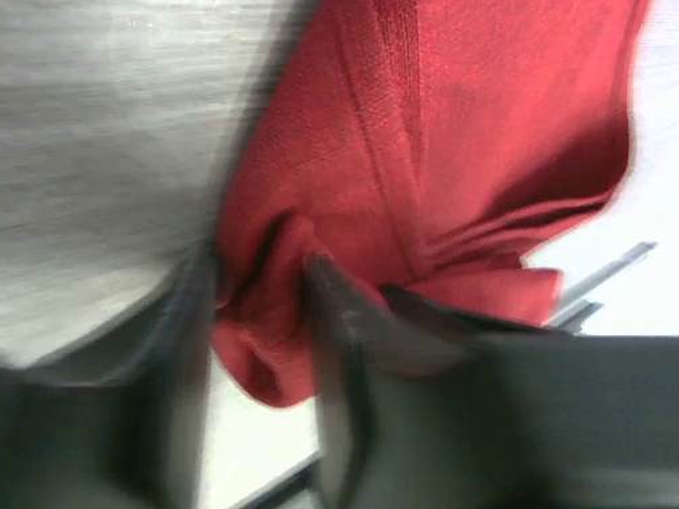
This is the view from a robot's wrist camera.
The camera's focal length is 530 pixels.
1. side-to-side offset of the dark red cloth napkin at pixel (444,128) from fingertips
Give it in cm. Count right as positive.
6.7
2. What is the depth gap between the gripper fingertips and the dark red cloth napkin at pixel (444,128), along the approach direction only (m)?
0.059
